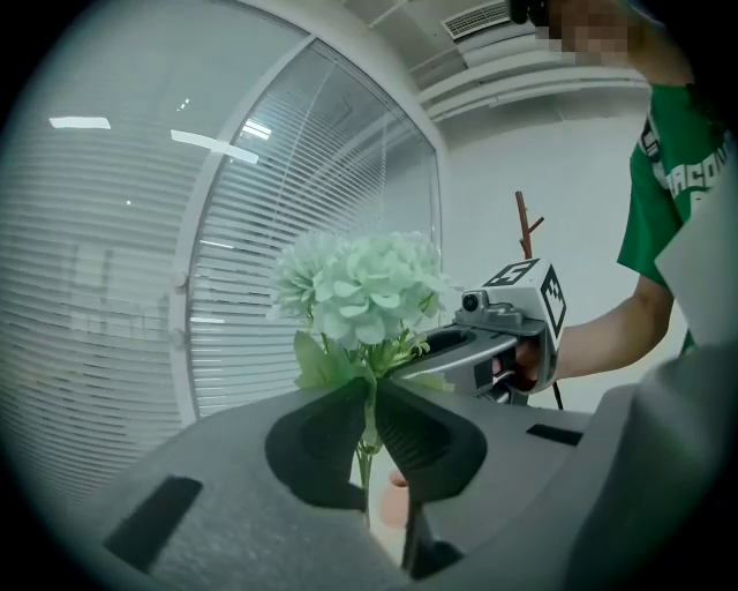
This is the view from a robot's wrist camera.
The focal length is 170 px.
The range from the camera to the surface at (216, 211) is 27.4 centimeters.
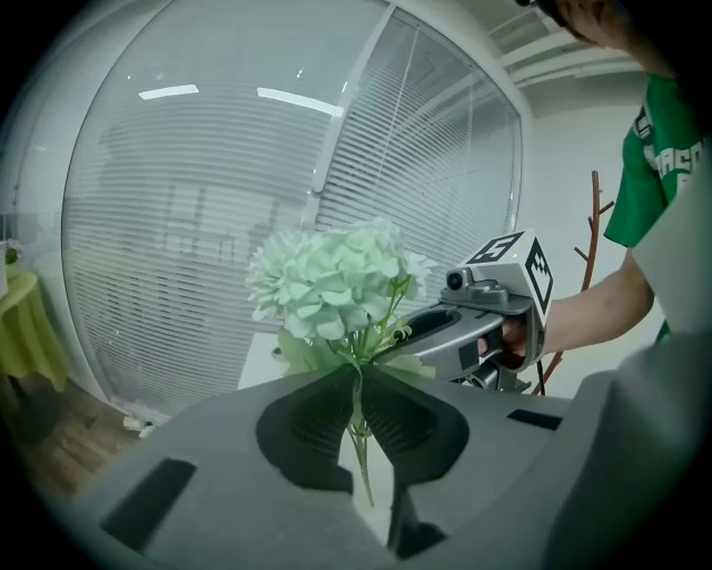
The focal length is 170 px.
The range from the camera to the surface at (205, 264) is 36.6 centimeters.
